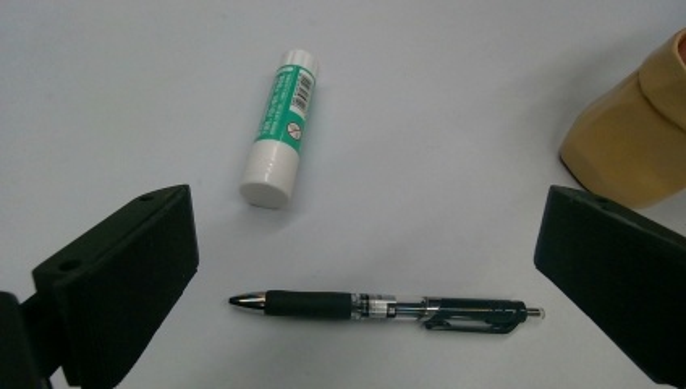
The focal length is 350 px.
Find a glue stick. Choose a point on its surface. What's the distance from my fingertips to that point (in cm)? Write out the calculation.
Where the fingertips would meet: at (374, 201), depth ~ 11.2 cm
Glue stick: at (271, 172), depth ~ 16.9 cm
Ahead = object depth - fingertip depth = 16.9 - 11.2 = 5.7 cm
Right of the fingertips ~ -4.4 cm
Down from the fingertips ~ -1.3 cm
Straight-line distance = sqrt(ahead**2 + right**2 + down**2) = sqrt(5.7**2 + (-4.4)**2 + (-1.3)**2) = 7.3 cm
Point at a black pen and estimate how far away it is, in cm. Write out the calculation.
Location: (468, 315)
Opposite edges: (232, 304), (526, 318)
Size in the image = sqrt((526 - 232)**2 + (318 - 304)**2) = 294 px
Real size ~ 13.9 cm
Depth = focal length * real size / size in the image = 350 * 13.9 / 294 = 16.5 cm
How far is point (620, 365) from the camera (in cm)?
17.2
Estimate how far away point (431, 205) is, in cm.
20.0
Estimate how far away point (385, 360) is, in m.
0.158
